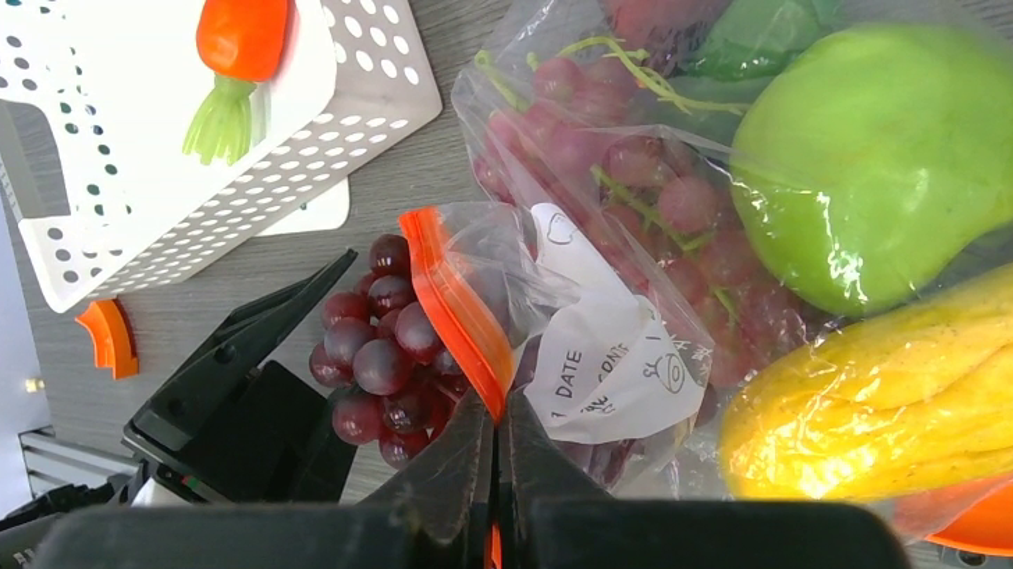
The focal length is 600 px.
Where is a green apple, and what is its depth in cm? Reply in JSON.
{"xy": [909, 138], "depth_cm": 13.8}
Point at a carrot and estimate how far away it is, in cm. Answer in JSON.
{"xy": [248, 56], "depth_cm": 31.9}
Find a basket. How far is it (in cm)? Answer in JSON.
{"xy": [89, 59], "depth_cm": 42.8}
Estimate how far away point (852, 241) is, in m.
0.147
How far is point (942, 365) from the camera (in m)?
0.138
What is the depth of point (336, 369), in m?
0.239
